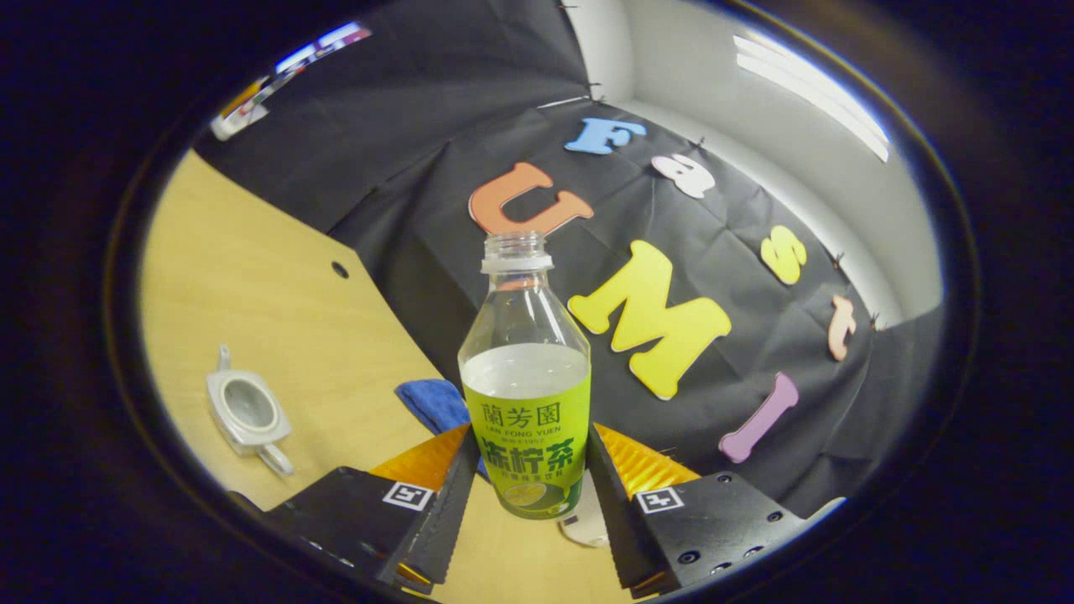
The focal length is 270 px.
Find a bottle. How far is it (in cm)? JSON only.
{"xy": [523, 353], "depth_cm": 10.8}
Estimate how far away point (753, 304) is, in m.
0.591
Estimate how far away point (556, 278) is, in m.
0.658
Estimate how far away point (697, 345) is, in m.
0.565
